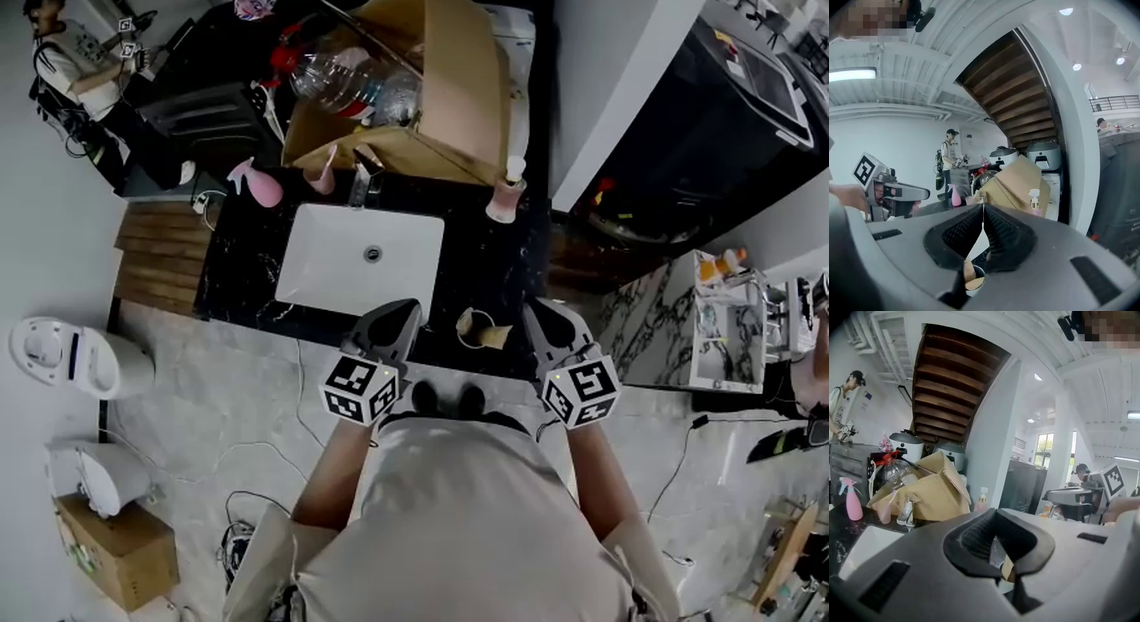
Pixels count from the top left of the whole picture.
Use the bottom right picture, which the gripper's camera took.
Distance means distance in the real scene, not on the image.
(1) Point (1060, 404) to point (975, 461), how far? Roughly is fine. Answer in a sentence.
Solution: The vector from point (1060, 404) to point (975, 461) has a length of 6 feet.
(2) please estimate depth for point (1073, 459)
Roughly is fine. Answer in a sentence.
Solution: From where the picture was taken, point (1073, 459) is about 11 feet away.
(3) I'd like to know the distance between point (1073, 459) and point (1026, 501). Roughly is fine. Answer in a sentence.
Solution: The straight-line distance between point (1073, 459) and point (1026, 501) is 15 feet.
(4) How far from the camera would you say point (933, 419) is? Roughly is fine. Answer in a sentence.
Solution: In this image, the depth of point (933, 419) is roughly 6 feet.
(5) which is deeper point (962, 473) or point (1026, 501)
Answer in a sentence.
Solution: Between point (962, 473) and point (1026, 501), the one lying at greater depth is point (962, 473).
